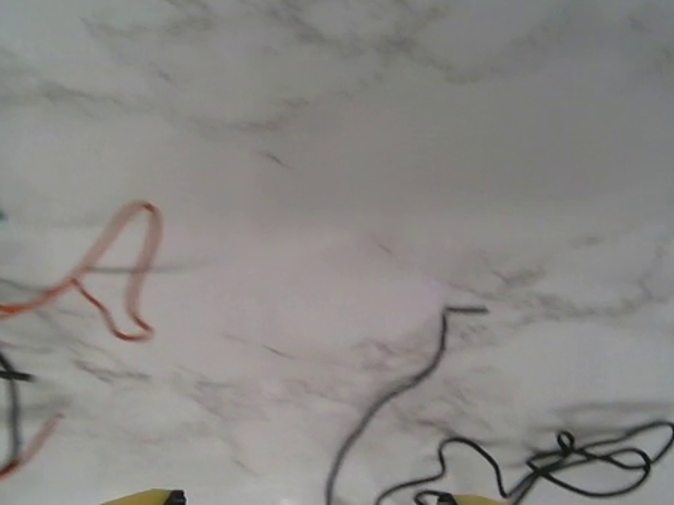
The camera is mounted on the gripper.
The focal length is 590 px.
distance from camera to point x=421, y=383 - 211 millimeters
camera range to point x=21, y=134 - 219 millimeters
range to point x=108, y=72 - 218 millimeters
estimated depth of point x=647, y=57 - 210 millimeters
dist point x=646, y=496 to point x=510, y=18 - 175 millimeters
sensor-to-point x=649, y=154 distance - 209 millimeters
point x=510, y=18 depth from viewpoint - 212 millimeters
point x=646, y=496 camera distance - 207 millimeters
